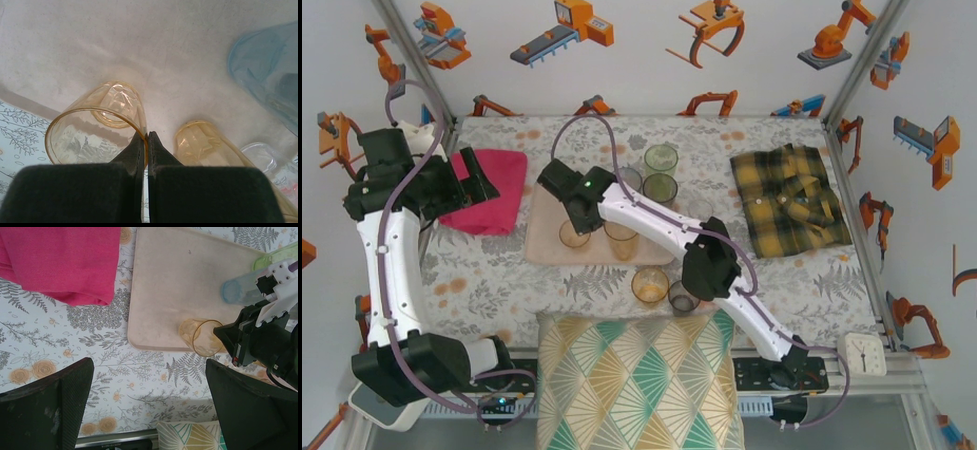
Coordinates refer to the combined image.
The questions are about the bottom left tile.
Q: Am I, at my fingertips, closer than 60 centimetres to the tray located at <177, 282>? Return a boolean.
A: true
